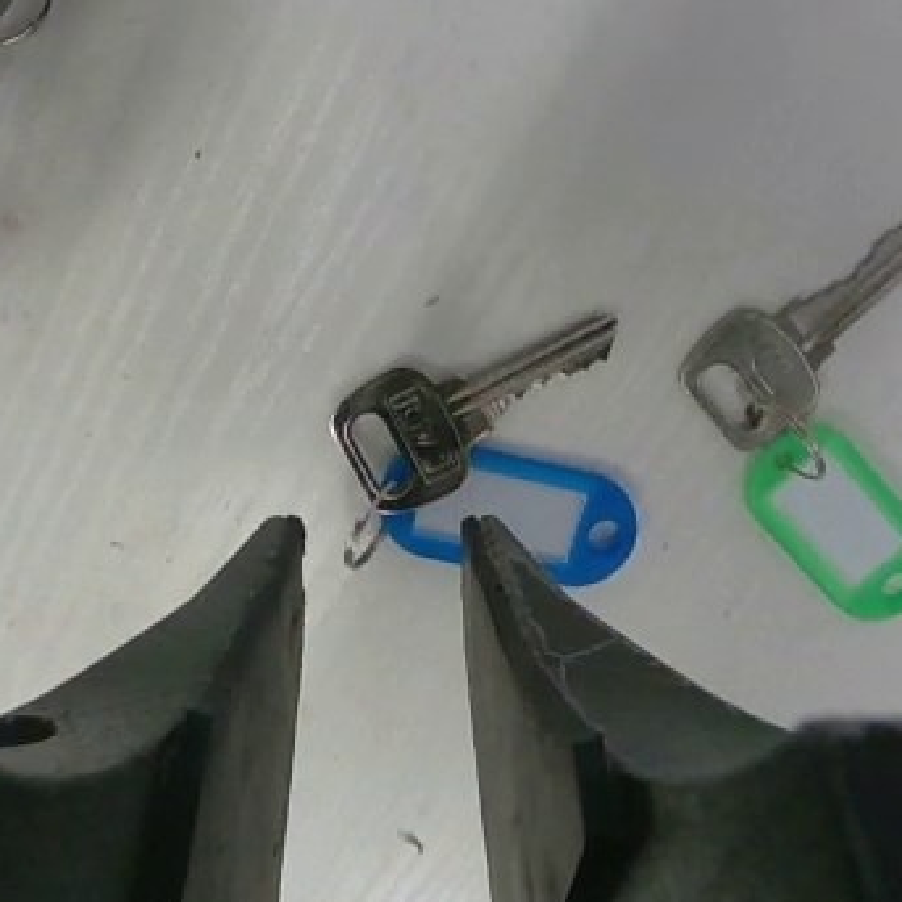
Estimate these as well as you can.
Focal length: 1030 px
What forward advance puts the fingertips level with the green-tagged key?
Still 26 mm.

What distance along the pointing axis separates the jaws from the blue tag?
About 23 mm.

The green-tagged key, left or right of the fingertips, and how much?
I'd say 84 mm to the right.

